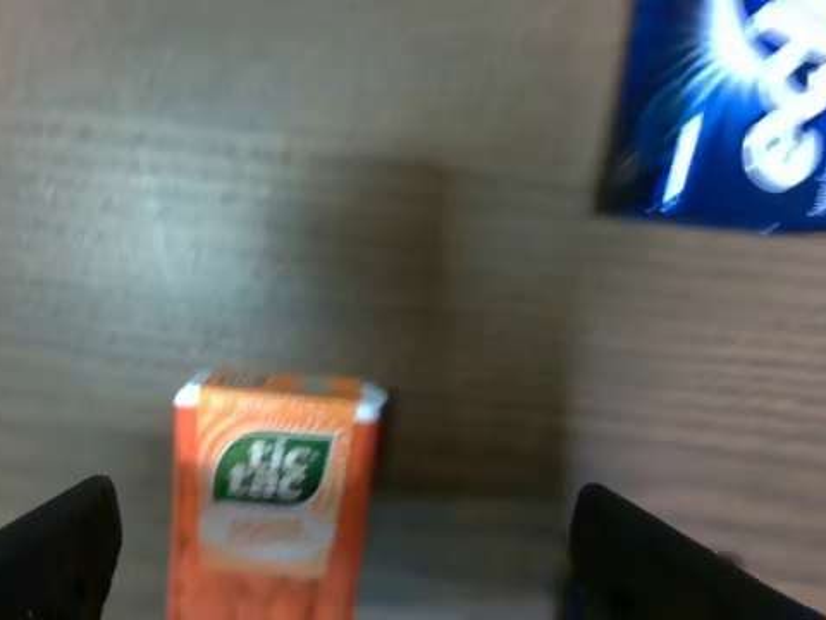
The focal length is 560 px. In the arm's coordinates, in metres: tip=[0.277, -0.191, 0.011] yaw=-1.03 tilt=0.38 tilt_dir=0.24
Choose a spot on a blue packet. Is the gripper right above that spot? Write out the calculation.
Blue packet: pixel (752, 126)
Where the gripper would land: (329, 467)
Error right in the picture: about 0.076 m
Error up in the picture: about 0.069 m
Picture right, in the arm's axes = (cos(yaw), sin(yaw)) = (cos(-1.03), sin(-1.03)) = (0.515, -0.857)
Picture up, in the arm's axes = (-sin(yaw), cos(yaw)) = (0.857, 0.515)
Move = error right * picture right + error up * picture up = 0.076 * (0.515, -0.857) + 0.069 * (0.857, 0.515) = (0.098, -0.030) m
New position = tip + move = (0.277, -0.191) + (0.098, -0.030) = (0.375, -0.221) m
Distance to move = sqrt(0.098^2 + (-0.030)^2) = 0.102 m
Lined up (within 0.02 m)? 0.102 >= 0.02, so no
